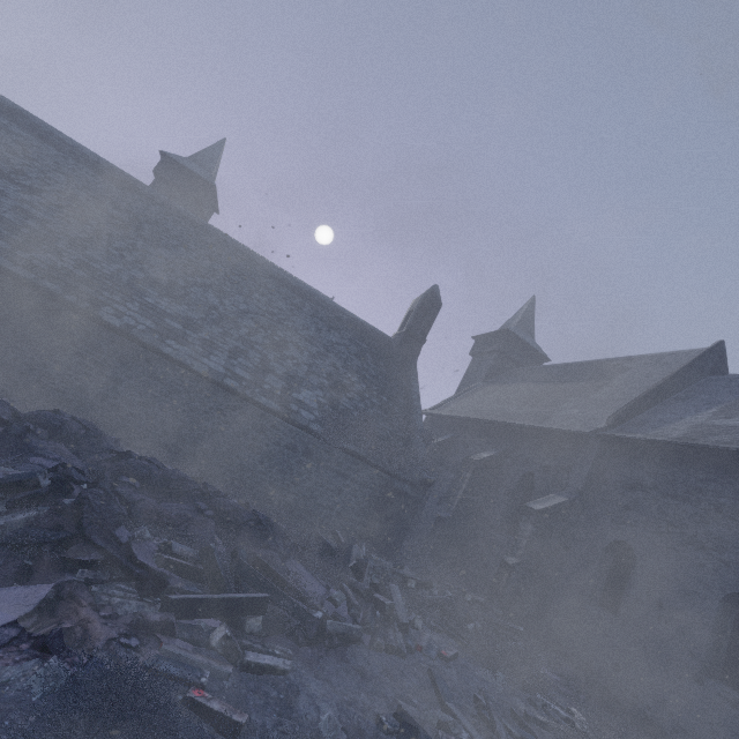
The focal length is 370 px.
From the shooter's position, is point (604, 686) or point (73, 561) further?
point (604, 686)

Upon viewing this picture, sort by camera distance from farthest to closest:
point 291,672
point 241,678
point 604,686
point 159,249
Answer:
point 159,249
point 604,686
point 291,672
point 241,678

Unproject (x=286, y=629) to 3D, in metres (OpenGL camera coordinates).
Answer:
(-1.29, -4.06, -5.77)

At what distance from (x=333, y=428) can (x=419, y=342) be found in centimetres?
927

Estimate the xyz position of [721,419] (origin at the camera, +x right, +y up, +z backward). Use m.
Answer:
(10.52, -1.50, -11.05)

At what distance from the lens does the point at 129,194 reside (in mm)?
16094

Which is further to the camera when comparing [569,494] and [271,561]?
[569,494]

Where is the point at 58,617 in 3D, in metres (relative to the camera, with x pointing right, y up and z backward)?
(-3.18, -2.53, -3.77)

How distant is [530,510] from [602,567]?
7.79ft

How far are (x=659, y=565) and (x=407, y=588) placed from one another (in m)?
6.67

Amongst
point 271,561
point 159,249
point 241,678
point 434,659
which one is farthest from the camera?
point 159,249

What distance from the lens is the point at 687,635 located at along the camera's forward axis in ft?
28.0

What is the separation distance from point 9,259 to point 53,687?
11781mm

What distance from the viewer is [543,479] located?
14.0m

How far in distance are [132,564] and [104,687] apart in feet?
5.70

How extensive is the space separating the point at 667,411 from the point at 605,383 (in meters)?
3.88

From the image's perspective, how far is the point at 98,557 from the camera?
14.9ft

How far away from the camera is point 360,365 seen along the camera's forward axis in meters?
16.5

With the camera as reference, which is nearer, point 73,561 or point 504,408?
point 73,561

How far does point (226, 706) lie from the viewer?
12.3 ft

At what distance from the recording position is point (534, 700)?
7.62 metres

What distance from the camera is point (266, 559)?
6.80 meters

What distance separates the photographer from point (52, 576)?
416 cm
